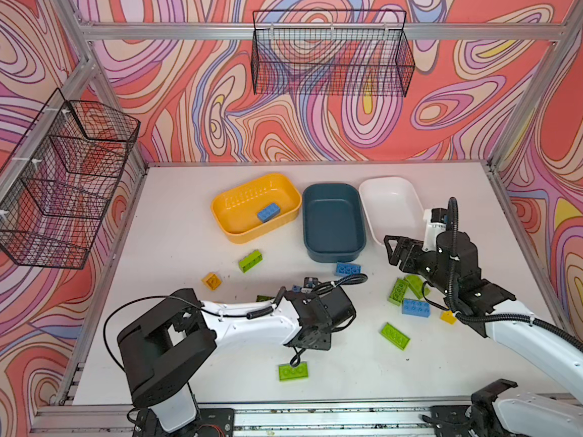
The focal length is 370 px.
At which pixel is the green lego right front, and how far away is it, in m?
(399, 338), 0.863 m
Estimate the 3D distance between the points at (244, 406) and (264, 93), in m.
0.817
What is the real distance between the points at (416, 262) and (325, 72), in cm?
59.2
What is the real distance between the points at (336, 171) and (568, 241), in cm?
67.5
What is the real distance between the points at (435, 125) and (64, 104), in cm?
102.1
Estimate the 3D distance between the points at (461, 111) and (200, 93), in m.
0.800
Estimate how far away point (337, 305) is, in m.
0.681
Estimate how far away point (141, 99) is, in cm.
108.7
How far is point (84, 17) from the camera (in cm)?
91.0
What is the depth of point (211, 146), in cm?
123.7
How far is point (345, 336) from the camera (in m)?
0.867
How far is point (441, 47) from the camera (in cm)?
99.4
